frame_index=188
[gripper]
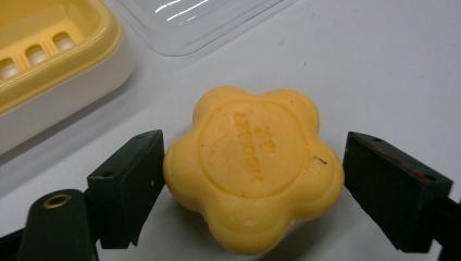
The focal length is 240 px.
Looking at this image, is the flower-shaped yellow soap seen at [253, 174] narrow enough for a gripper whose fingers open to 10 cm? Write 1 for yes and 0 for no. 1
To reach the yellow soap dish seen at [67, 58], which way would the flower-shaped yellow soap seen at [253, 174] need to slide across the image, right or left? left
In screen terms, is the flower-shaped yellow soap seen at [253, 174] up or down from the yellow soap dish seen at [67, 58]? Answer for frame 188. down
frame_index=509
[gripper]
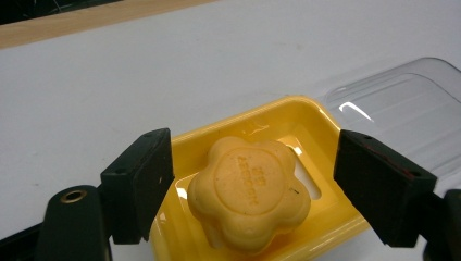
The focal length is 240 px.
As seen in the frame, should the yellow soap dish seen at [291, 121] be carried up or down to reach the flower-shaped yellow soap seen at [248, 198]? down
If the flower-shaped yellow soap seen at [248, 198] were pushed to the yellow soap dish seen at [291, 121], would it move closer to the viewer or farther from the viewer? farther
